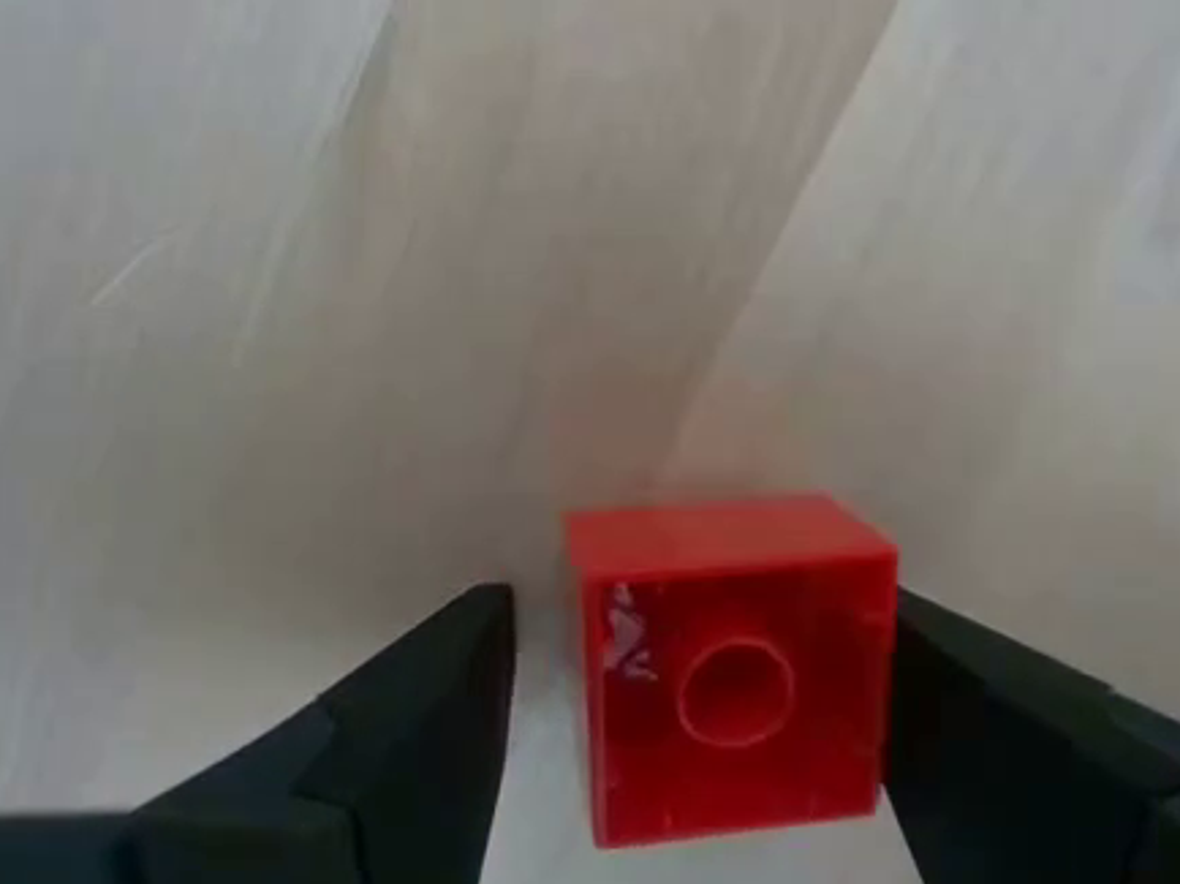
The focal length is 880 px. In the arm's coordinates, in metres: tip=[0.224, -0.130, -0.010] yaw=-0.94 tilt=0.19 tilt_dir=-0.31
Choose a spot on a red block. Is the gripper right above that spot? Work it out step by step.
Red block: at (730, 667)
Going straight down, the gripper lands at: (672, 634)
Error right in the picture ~ 0.002 m
Error up in the picture ~ 0.003 m
Picture right, in the arm's axes = (cos(yaw), sin(yaw)) = (cos(-0.94), sin(-0.94)) = (0.590, -0.808)
Picture up, in the arm's axes = (-sin(yaw), cos(yaw)) = (0.808, 0.590)
Move = error right * picture right + error up * picture up = 0.002 * (0.590, -0.808) + 0.003 * (0.808, 0.590) = (0.004, 0.000) m
Goal = tip + move = (0.224, -0.130) + (0.004, 0.000) = (0.228, -0.130) m
Length of the move = sqrt(0.004**2 + 0.000**2) = 0.004 m
Lined up (within 0.02 m)? 0.004 < 0.02, so yes
